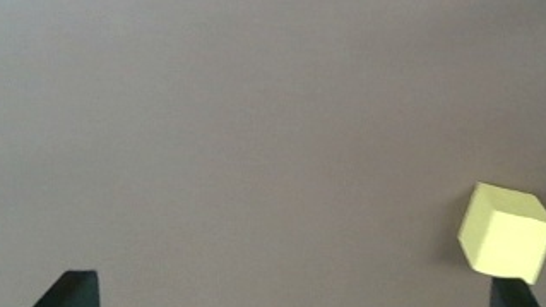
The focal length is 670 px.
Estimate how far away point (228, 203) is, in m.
0.636
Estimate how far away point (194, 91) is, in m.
0.608
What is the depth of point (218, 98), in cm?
61.0
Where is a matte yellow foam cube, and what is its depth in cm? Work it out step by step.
Position in the image: (509, 230)
Opposite edges: (491, 274), (521, 192)
Span in pixels = sqrt((521 - 491)^2 + (274 - 192)^2) = 87 px
Actual span: about 8.2 cm
Depth = focal length * actual span / span in pixels = 670 * 8.2 / 87 = 63.1 cm
